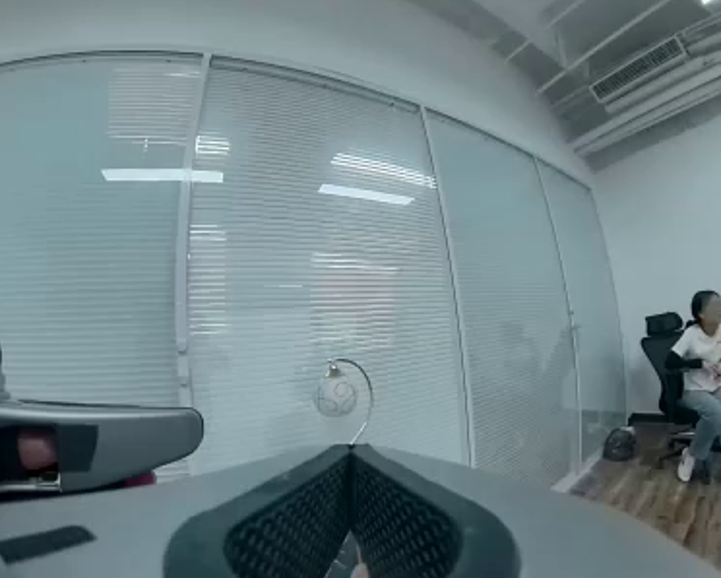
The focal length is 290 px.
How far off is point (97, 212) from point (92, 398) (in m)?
0.575

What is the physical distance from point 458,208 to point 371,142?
0.528 metres

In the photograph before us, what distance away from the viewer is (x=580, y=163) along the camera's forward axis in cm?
234.1

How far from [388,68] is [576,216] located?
1.834 metres

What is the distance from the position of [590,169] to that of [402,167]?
250.5 centimetres

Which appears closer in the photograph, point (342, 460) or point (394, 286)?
point (342, 460)

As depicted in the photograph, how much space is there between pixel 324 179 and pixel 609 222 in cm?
278.6

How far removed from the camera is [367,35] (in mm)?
1429

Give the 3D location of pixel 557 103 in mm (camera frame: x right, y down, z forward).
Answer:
(1946, -1855, 2321)

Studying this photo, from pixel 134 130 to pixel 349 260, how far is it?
0.935m

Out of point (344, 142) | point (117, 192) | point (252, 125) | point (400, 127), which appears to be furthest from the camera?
point (400, 127)

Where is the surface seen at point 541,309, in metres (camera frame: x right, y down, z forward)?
(1.058, 0.112, 1.546)

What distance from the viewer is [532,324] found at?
1.475 meters

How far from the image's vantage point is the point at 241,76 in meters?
1.046

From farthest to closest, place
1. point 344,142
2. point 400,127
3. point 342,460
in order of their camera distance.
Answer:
1. point 400,127
2. point 344,142
3. point 342,460

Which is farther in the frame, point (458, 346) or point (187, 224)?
point (458, 346)

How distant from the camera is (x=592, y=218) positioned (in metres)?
2.213

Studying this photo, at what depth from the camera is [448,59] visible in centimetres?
171.8

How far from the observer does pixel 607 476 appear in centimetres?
141.4

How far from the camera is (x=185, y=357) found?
0.778 meters

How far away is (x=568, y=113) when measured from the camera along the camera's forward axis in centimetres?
238.0

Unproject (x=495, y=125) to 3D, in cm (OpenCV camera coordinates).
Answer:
(90.6, -111.2, 174.0)

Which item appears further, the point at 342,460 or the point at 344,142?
the point at 344,142
